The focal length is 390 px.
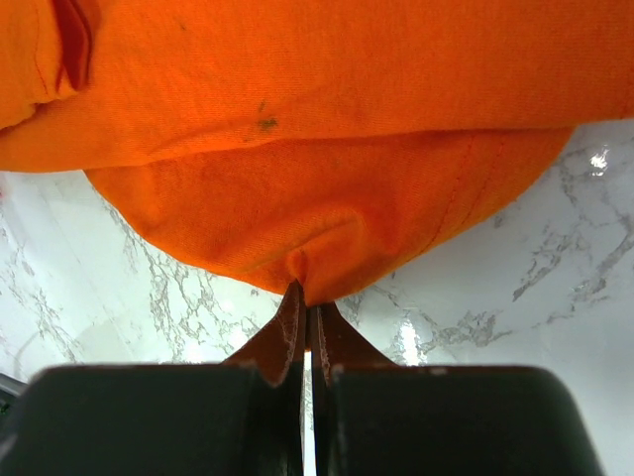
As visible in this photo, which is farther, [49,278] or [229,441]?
[49,278]

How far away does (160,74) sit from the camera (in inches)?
4.76

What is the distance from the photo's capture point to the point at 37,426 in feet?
0.10

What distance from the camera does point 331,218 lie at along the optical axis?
11.9 cm

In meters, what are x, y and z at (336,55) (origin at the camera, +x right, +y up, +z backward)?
(0.005, 0.047, -0.098)

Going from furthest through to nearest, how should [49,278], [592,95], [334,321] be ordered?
[49,278]
[334,321]
[592,95]

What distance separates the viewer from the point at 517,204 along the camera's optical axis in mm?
103

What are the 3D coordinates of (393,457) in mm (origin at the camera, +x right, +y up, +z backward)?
(6, -17, -29)

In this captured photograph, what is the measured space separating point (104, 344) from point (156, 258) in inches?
5.16

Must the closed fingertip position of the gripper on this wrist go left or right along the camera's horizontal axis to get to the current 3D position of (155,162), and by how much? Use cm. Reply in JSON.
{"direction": "left", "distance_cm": 5.8}

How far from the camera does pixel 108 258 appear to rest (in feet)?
0.72

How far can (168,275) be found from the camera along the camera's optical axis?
19.7 centimetres

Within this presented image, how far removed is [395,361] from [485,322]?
0.135 feet

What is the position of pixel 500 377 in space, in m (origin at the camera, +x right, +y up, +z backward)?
(0.016, -0.012, -0.033)

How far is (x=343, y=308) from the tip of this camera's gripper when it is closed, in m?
0.01

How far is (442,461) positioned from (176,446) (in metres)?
0.02

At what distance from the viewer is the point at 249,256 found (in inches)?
5.37

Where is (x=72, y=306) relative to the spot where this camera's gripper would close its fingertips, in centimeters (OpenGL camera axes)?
(-17.3, -2.8, -12.7)

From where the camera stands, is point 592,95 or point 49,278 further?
point 49,278

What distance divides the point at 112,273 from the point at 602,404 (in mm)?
236

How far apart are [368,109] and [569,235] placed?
6.2 cm

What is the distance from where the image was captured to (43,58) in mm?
126

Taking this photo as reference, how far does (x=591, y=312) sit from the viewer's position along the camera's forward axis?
106 millimetres

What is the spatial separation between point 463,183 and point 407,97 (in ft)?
0.09

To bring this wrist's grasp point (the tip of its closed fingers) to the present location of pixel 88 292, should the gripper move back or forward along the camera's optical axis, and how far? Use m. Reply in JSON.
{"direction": "forward", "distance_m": 0.103}

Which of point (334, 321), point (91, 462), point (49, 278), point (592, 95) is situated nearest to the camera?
point (91, 462)

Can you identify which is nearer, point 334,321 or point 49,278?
point 334,321
